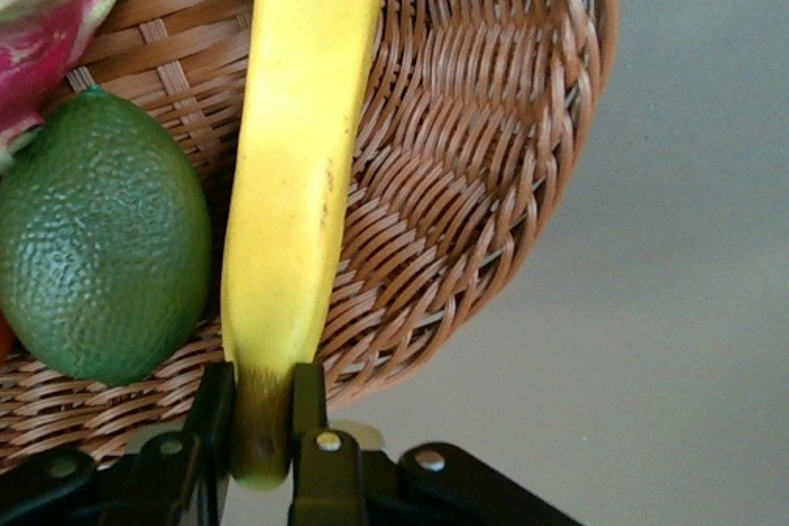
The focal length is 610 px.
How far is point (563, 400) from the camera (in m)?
0.262
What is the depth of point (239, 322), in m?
0.155
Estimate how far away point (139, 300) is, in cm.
16.1
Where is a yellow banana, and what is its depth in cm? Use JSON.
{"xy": [309, 99], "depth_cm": 15.1}
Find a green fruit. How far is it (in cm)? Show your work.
Pixel: (100, 239)
Opposite edges: (22, 342), (182, 152)
Apparent size = sqrt((182 - 22)**2 + (342 - 152)**2) = 248 px
Real size ~ 6.7 cm
Distance from the camera = focal length * real size / apparent size = 610 * 6.7 / 248 = 16.5 cm
